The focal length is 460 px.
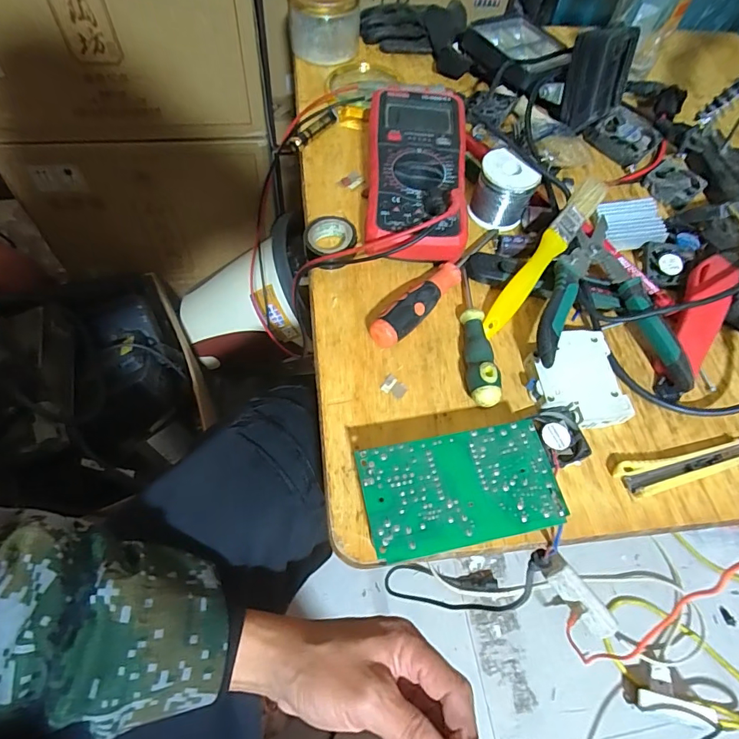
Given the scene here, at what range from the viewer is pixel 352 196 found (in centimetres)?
44.8

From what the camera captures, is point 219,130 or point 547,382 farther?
point 219,130

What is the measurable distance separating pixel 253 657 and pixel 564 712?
66.0cm

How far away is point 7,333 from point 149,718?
0.572m

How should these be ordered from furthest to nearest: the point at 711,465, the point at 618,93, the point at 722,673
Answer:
1. the point at 722,673
2. the point at 618,93
3. the point at 711,465

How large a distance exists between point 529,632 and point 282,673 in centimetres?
62.4

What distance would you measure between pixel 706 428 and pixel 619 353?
3.27 inches

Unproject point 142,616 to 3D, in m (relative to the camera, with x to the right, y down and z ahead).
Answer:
(-0.136, 0.148, 0.277)

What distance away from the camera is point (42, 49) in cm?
51.6

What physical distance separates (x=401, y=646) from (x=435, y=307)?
250 mm

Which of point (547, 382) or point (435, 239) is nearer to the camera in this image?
point (547, 382)

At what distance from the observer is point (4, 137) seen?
1.950 ft

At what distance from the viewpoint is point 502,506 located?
287 millimetres

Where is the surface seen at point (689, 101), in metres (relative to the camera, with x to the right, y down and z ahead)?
(0.412, -0.345, 0.592)

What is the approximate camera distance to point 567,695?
2.368ft

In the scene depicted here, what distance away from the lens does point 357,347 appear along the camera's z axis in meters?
0.369

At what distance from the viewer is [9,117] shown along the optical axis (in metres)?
0.575

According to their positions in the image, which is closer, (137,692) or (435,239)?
(137,692)

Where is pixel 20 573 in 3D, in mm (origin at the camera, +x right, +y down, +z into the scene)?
(-213, 125, 281)

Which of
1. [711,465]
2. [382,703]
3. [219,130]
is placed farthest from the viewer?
[219,130]

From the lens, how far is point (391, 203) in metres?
0.393

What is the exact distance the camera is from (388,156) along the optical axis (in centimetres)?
41.2

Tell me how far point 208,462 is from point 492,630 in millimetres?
621
